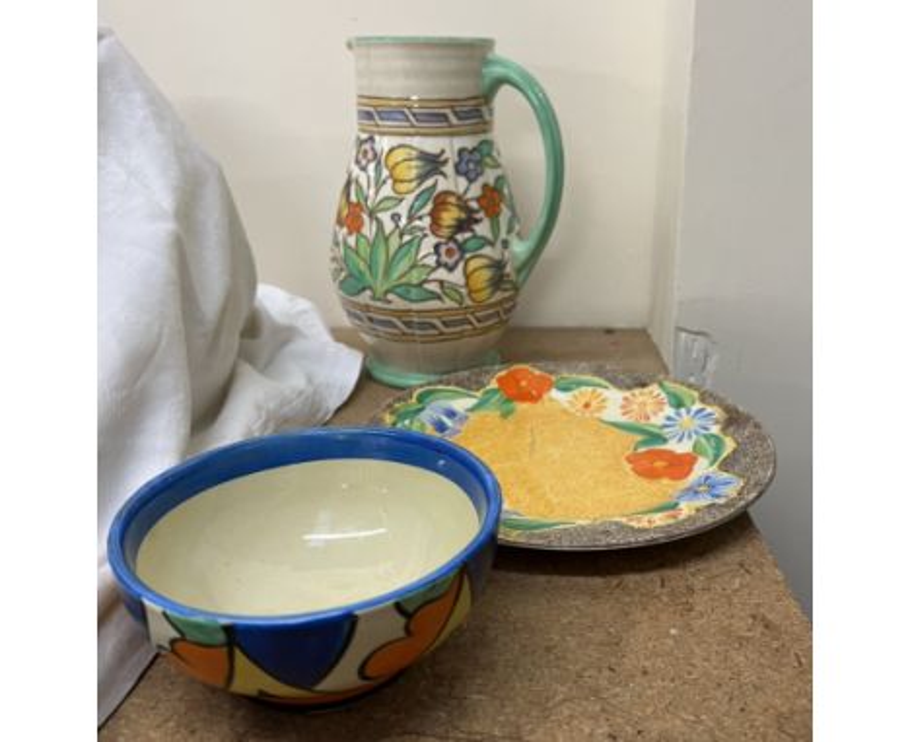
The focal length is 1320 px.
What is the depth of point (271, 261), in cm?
113.7
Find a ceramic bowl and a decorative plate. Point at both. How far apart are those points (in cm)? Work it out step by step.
Ceramic bowl: at (319, 634), depth ≈ 56.4 cm
Decorative plate: at (597, 449), depth ≈ 83.9 cm
Gap in the image plane ≈ 16.2 cm
Depth gap = 83.9 - 56.4 = 27.5 cm
Distance = sqrt(gap in the image plane^2 + depth gap^2) = sqrt(16.2^2 + 27.5^2) = 31.9 cm
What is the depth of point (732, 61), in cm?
91.5
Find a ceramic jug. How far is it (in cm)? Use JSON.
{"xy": [436, 204], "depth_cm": 90.3}
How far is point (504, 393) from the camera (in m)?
0.90
